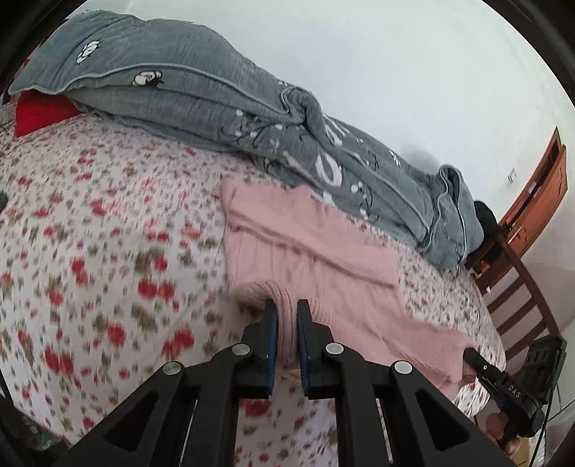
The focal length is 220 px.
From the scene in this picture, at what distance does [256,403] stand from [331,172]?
52.6cm

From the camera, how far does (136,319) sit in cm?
16.6

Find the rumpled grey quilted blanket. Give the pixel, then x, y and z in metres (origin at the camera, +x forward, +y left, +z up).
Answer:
(201,102), at (0.416, 0.190, 0.299)

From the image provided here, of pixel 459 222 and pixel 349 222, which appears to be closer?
pixel 349 222

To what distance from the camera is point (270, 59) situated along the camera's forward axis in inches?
25.04

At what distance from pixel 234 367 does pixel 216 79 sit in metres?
0.531

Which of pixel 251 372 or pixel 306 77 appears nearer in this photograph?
pixel 251 372

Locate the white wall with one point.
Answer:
(398, 62)

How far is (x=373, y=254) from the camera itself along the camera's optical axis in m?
0.455

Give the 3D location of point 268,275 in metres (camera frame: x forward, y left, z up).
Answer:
(0.289, 0.024, -0.055)

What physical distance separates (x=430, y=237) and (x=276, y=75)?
0.803m

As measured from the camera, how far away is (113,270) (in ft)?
0.600

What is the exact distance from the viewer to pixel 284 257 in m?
0.333

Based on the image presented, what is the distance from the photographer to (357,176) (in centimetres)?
58.7

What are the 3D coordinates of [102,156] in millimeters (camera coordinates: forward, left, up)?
(304, 357, 158)

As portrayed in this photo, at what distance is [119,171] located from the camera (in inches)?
11.78

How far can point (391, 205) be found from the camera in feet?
2.039

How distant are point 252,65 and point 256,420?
73.5 centimetres

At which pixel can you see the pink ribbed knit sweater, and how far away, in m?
(311, 244), 0.370 m

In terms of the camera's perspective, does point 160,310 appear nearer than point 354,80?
Yes
